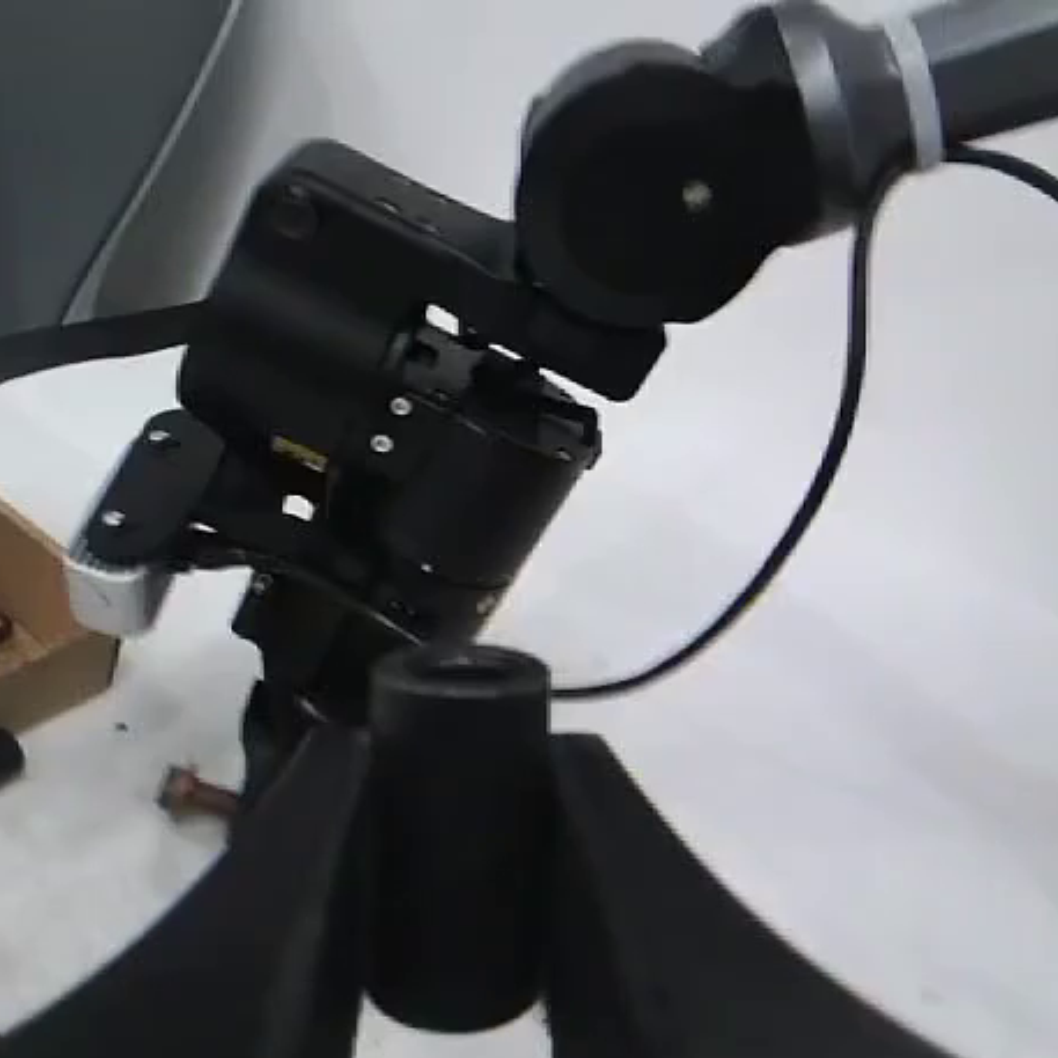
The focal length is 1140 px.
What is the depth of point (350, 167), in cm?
28.4
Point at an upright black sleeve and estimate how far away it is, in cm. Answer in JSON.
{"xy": [452, 890], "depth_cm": 10.6}
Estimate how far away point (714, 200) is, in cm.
26.5
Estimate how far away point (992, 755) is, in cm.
55.1
